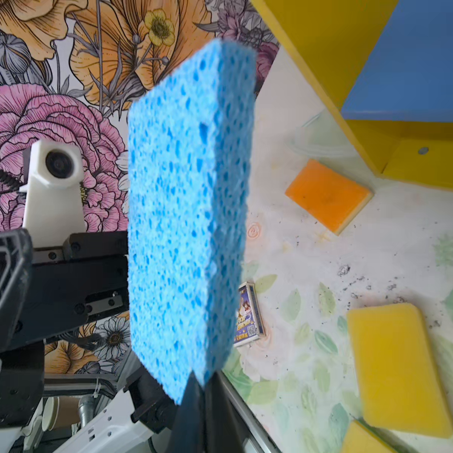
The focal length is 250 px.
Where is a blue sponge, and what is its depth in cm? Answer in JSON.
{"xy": [192, 120], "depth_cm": 7.6}
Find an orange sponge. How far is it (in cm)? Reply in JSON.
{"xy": [330, 195], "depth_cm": 37.6}
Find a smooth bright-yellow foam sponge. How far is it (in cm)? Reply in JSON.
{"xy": [401, 389], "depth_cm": 25.3}
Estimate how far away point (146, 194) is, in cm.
10.3
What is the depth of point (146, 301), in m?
0.112
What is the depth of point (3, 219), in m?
0.483
